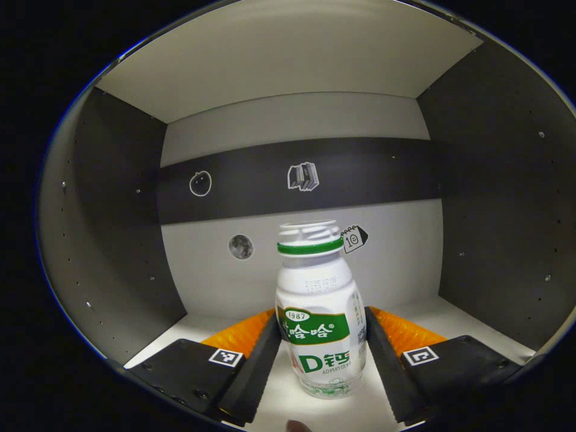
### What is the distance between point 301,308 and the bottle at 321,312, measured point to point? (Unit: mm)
11 millimetres.

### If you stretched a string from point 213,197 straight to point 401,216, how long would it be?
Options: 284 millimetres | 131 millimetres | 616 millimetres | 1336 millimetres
284 millimetres

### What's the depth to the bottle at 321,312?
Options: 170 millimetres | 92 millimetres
92 millimetres

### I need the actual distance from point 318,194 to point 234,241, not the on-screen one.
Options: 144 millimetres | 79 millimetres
144 millimetres

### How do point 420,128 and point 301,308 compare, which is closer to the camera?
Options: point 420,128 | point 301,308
point 301,308

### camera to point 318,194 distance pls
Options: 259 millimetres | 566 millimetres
259 millimetres

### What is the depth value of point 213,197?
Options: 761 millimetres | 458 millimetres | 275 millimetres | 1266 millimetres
275 millimetres

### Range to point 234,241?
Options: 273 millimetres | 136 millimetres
273 millimetres

